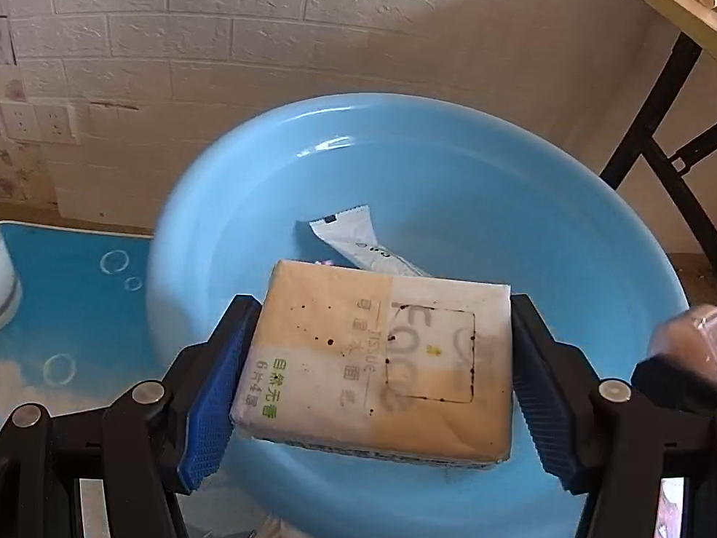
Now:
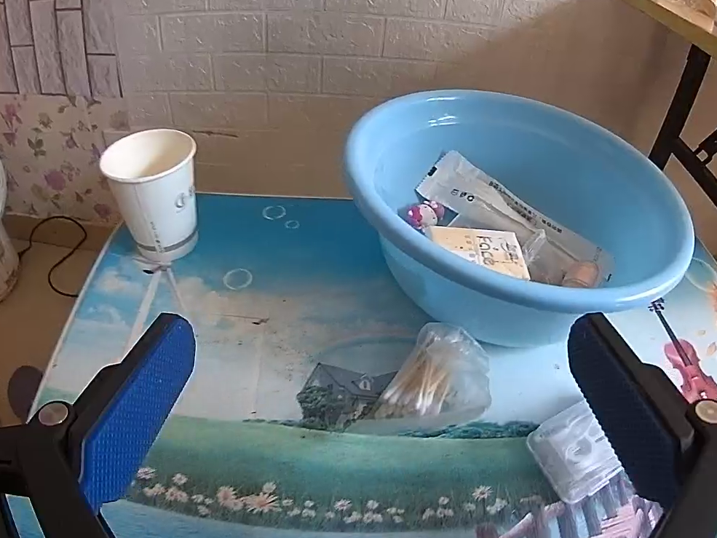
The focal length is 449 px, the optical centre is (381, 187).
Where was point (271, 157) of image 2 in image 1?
[176, 133]
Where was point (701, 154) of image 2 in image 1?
[677, 163]
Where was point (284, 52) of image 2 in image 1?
[187, 12]
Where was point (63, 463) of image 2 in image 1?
on the gripper
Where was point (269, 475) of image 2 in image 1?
out of view
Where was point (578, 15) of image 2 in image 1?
out of view
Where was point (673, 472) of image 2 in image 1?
on the gripper
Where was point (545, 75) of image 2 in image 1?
[501, 52]
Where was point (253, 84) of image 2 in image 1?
[153, 50]
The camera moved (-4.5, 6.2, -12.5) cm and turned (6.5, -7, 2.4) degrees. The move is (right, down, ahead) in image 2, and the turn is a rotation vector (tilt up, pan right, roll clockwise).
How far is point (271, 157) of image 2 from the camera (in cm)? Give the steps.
Match in image 1: (176, 133)
Lens distortion: too large to triangulate
Depth by eye: about 87.8 cm
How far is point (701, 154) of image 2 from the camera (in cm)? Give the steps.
Match in image 1: (677, 163)
Lens distortion: too large to triangulate
Depth by eye: about 66.1 cm
